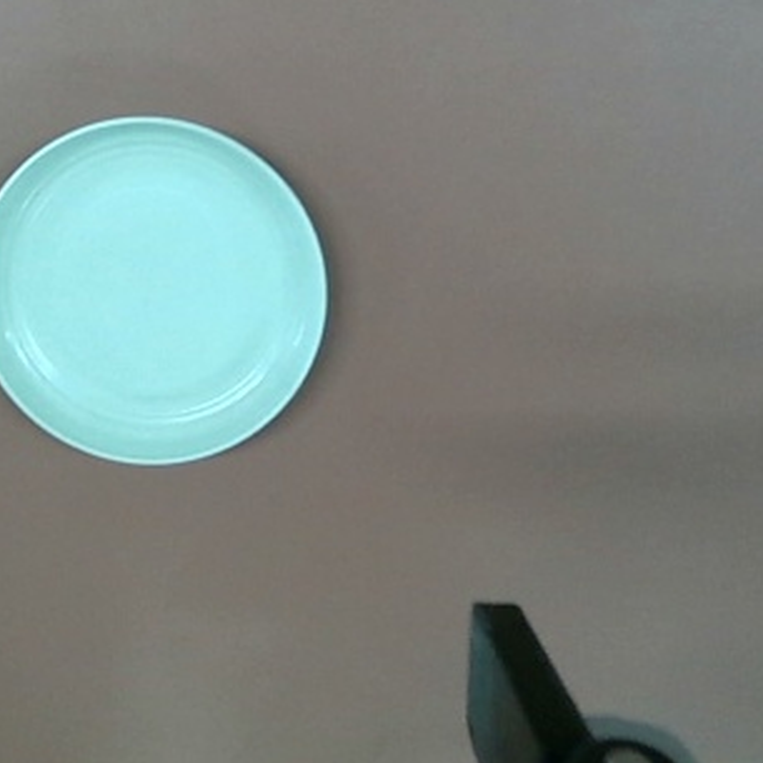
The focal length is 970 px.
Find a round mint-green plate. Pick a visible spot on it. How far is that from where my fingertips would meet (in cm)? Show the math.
Where the fingertips would meet: at (195, 623), depth ~ 16.4 cm
Round mint-green plate: at (148, 266), depth ~ 55.3 cm
Ahead = object depth - fingertip depth = 55.3 - 16.4 = 38.9 cm
Right of the fingertips ~ -5.2 cm
Down from the fingertips ~ -6.3 cm
Straight-line distance = sqrt(ahead**2 + right**2 + down**2) = sqrt(38.9**2 + (-5.2)**2 + (-6.3)**2) = 39.7 cm
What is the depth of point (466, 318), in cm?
55.9
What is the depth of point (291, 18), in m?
0.532
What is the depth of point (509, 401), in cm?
56.7
